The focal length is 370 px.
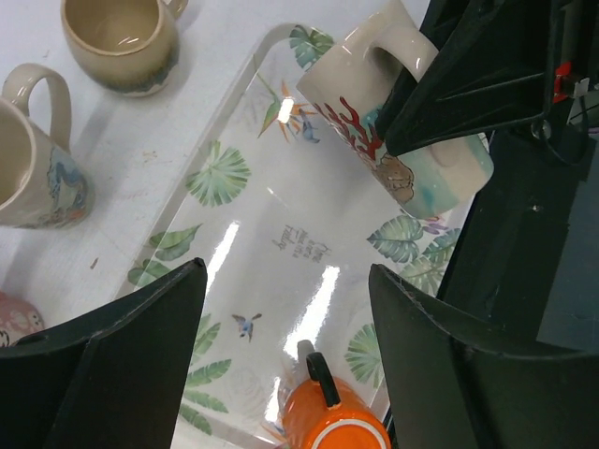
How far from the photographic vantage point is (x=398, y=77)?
0.201 m

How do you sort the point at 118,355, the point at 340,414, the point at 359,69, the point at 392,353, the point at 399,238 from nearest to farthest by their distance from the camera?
the point at 118,355 < the point at 392,353 < the point at 359,69 < the point at 340,414 < the point at 399,238

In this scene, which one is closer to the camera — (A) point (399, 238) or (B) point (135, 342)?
(B) point (135, 342)

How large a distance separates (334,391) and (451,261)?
0.216m

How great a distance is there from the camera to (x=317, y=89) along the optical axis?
0.216 meters

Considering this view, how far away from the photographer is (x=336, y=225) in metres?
0.416

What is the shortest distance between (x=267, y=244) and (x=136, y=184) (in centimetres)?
15.4

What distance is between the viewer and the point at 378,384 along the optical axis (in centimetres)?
40.4

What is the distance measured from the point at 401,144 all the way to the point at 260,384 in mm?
295

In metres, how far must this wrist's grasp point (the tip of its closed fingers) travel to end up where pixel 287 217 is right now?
0.260

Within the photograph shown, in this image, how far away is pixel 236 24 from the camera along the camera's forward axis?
43.3 cm

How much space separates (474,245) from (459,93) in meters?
0.311

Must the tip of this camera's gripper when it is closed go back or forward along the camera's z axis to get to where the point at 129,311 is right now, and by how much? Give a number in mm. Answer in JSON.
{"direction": "back", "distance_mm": 57}

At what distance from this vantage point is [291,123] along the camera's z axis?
42.4cm

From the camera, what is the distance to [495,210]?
1.494ft

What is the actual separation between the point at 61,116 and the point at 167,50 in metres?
0.112

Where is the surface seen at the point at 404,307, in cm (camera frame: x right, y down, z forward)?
(2.9, 2.1, 9.8)

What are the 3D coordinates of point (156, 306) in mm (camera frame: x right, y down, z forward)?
(-39, 21, 101)

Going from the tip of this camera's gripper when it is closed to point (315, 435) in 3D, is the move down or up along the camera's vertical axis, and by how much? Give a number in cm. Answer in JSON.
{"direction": "down", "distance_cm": 15.5}

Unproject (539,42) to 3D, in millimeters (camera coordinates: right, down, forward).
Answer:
(110, -85, 165)

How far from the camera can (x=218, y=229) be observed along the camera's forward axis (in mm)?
395

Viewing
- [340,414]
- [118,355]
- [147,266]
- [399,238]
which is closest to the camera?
[118,355]

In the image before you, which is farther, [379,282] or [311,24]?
[311,24]

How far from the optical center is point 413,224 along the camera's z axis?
0.433m

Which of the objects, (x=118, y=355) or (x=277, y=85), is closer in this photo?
(x=118, y=355)

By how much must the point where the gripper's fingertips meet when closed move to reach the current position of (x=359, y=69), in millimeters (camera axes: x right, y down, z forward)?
(40, -107, 57)

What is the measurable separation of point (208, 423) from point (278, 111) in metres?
0.342
